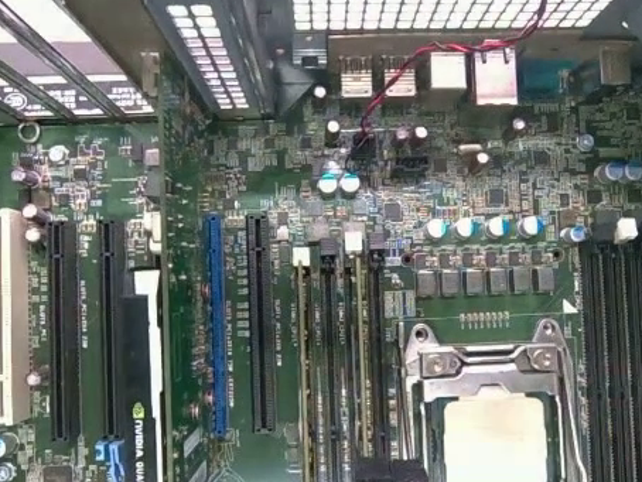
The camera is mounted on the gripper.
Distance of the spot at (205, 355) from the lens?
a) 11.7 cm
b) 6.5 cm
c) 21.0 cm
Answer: c
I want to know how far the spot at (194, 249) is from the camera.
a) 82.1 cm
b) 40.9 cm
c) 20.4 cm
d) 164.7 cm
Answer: c
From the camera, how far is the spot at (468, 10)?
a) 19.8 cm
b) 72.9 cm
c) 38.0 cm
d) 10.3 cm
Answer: a
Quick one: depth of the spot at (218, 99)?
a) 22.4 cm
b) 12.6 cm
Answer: a
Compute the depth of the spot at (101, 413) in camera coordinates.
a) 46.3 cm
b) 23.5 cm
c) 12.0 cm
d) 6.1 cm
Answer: b
